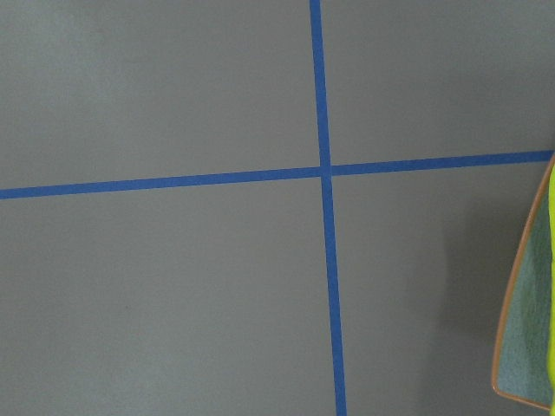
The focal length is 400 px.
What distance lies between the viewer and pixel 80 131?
40.6 centimetres

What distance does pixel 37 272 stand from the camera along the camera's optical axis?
16.24 inches

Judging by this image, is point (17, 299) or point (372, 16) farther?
point (17, 299)

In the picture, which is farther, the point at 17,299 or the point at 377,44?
the point at 17,299

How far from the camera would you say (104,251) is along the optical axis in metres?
0.406

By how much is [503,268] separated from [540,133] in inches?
5.11

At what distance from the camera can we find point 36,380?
415mm

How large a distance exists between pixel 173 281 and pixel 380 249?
206 millimetres

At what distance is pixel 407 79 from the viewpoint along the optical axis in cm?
37.9

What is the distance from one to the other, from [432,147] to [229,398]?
31.3 cm

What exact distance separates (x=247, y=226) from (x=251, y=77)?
0.476 feet

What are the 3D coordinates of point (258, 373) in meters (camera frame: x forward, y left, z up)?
(0.396, 0.018, -0.162)

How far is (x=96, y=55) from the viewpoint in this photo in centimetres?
40.3

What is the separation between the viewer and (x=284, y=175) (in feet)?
1.279

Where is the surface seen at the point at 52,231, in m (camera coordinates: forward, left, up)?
(0.410, 0.230, -0.023)

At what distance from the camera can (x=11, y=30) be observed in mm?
410

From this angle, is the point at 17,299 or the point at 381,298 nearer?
the point at 381,298

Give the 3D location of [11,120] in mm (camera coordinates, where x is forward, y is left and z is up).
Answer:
(411, 273, 91)

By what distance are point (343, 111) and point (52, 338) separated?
0.373 metres

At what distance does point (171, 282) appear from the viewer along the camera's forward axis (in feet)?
1.317

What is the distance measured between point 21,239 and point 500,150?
481 mm
